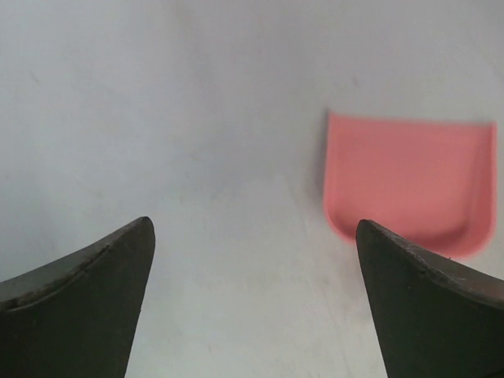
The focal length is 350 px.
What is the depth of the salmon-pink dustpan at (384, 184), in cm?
30.5
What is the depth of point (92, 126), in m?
0.39
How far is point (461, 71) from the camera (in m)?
0.33
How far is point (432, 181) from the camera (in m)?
0.32
